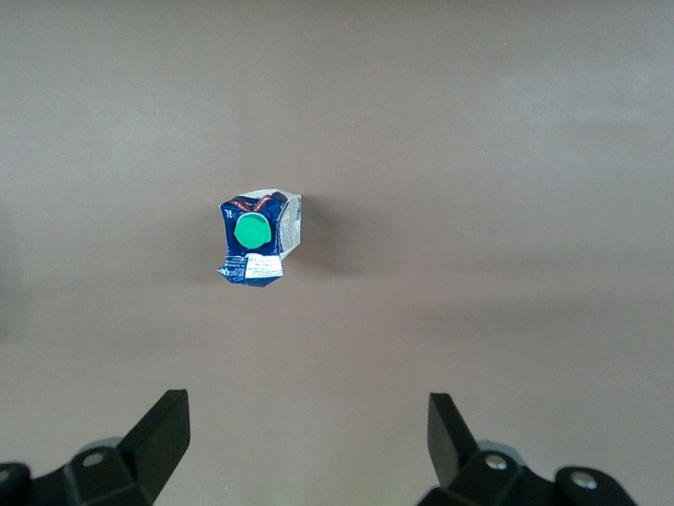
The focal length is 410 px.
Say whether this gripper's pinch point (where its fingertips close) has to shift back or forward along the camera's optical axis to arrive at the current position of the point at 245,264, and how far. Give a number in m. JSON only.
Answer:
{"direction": "forward", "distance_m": 0.227}

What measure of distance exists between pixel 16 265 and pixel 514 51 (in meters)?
0.758

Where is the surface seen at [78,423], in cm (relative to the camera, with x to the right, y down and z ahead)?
(-41.4, 26.7, 64.0)

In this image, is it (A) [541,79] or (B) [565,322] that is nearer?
(A) [541,79]

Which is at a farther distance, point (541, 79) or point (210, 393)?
point (210, 393)

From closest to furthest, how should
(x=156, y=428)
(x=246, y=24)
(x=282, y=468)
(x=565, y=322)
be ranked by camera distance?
(x=156, y=428), (x=246, y=24), (x=565, y=322), (x=282, y=468)

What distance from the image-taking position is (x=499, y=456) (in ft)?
0.346

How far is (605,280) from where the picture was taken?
58.9 cm

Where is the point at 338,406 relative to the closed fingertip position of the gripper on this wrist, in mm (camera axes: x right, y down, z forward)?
(9, 176, 468)

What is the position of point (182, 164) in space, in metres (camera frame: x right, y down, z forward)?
(-0.216, -0.123, 0.560)

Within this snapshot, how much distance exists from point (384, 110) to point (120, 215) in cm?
39.7

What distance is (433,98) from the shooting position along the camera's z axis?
54.1 centimetres

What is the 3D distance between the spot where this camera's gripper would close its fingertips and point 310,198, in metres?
0.428

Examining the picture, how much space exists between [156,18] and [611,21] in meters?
0.587

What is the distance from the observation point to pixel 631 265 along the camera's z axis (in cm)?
58.5

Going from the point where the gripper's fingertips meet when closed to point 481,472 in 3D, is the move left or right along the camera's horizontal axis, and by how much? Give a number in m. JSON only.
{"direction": "right", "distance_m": 0.046}

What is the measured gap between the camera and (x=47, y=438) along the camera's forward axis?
64.5 cm

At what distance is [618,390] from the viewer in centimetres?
62.4

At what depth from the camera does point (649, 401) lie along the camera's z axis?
627 mm

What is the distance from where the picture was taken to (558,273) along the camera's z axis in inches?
23.14

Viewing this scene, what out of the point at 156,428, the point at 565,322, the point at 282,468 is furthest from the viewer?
the point at 282,468

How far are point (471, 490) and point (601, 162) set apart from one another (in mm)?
596

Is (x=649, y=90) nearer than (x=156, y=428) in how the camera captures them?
No

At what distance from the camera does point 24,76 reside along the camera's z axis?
0.538m

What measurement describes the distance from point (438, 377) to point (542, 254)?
0.238 meters

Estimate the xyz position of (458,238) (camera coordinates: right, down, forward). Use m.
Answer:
(0.169, -0.023, 0.579)

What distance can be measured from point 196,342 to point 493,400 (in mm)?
464
